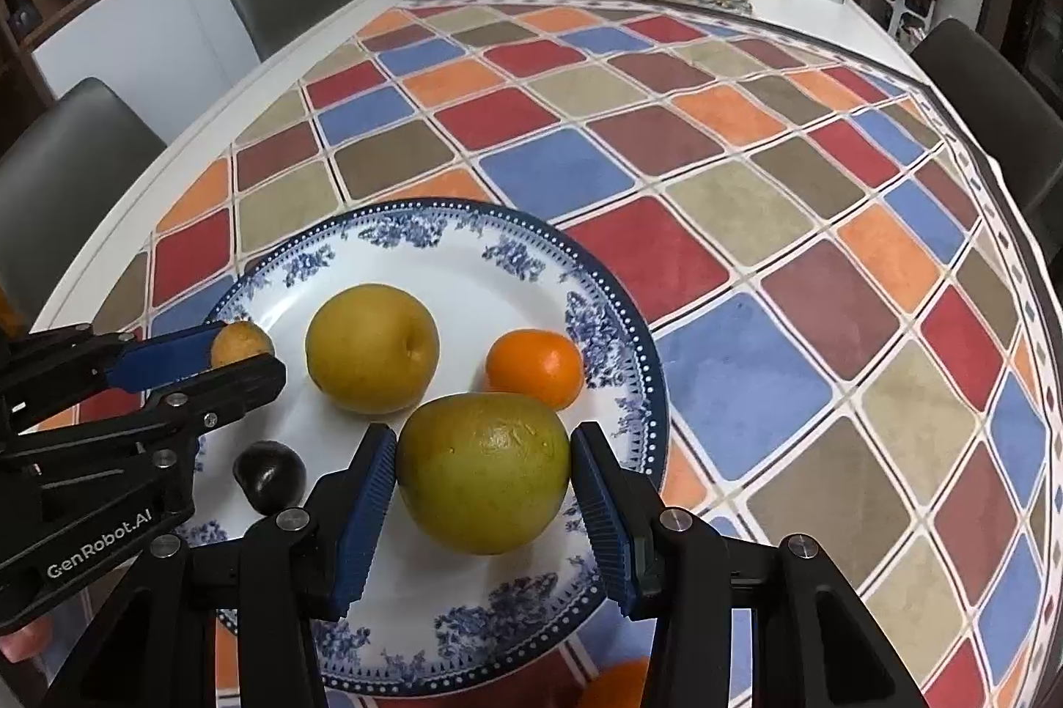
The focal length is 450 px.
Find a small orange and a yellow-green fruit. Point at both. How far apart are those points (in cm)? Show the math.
Small orange: at (539, 365), depth ~ 15.2 cm
Yellow-green fruit: at (482, 465), depth ~ 10.3 cm
Offset across the image ~ 2.6 cm
Depth offset = 15.2 - 10.3 = 4.9 cm
Total distance = sqrt(offset across the image**2 + depth offset**2) = sqrt(2.6**2 + 4.9**2) = 5.5 cm
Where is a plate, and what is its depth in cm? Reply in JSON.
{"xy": [441, 620], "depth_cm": 12.4}
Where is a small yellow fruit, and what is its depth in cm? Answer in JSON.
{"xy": [242, 338], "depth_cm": 15.3}
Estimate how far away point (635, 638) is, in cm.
11.8
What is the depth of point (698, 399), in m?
0.16
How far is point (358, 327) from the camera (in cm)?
15.0
